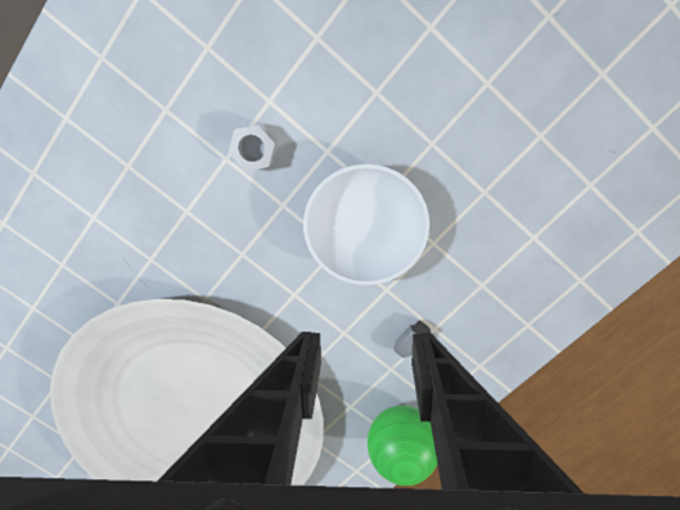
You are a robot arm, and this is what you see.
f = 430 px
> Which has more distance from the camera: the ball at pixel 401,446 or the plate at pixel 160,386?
The plate is the more distant one.
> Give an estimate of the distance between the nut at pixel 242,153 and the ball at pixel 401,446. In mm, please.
About 275 mm apart.
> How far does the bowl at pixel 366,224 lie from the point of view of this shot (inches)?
Looks like 14 in.
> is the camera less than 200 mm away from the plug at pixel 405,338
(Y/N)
N
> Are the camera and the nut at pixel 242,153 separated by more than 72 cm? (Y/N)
N
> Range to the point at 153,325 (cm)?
It's roughly 39 cm from the lens.
